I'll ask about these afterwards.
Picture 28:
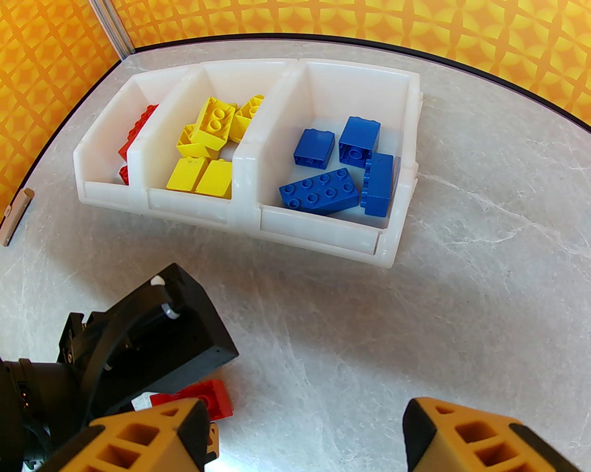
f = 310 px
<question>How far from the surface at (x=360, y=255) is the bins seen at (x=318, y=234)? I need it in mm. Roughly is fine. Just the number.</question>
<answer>34</answer>
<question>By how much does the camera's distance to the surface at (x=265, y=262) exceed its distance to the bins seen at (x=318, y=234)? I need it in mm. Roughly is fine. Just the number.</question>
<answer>39</answer>
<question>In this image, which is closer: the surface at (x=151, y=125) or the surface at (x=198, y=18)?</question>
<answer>surface at (x=151, y=125)</answer>
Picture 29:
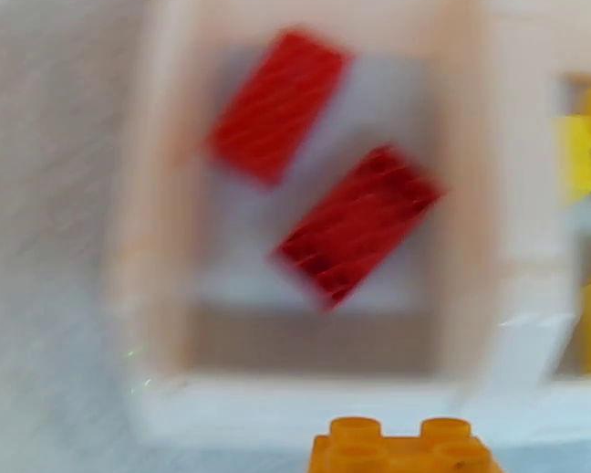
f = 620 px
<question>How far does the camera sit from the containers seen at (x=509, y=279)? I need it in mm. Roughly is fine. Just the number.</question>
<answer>168</answer>
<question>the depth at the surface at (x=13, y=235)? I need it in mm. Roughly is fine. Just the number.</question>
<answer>247</answer>
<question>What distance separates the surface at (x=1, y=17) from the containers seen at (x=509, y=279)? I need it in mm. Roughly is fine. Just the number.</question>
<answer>275</answer>
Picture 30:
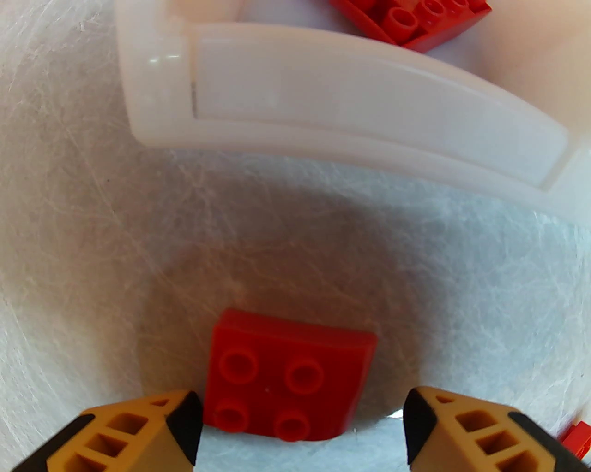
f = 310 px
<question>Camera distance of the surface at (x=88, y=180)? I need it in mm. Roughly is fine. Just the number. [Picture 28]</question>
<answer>302</answer>
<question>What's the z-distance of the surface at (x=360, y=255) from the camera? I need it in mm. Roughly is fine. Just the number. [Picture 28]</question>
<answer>227</answer>
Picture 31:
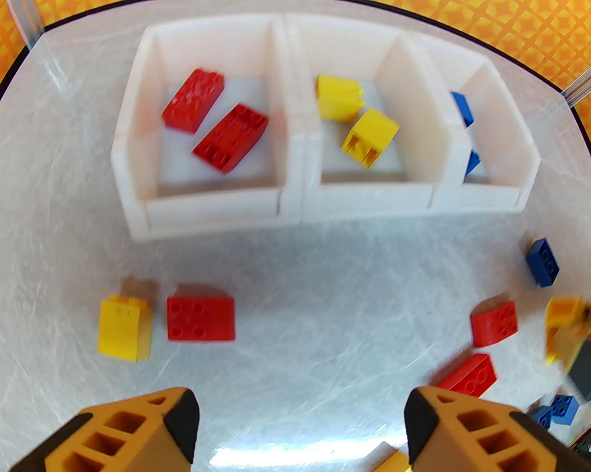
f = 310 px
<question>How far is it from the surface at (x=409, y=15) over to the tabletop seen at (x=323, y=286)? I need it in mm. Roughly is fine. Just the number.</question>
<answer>484</answer>
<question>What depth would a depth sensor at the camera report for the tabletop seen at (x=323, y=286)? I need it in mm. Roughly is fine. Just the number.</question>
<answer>238</answer>
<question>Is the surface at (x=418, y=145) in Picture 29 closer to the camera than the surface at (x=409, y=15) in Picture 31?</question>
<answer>Yes.</answer>
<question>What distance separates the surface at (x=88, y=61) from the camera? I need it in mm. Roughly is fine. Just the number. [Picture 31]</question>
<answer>261</answer>
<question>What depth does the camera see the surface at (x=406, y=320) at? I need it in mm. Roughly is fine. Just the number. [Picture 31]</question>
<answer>241</answer>
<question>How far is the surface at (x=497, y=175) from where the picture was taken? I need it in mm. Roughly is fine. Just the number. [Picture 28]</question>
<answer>272</answer>
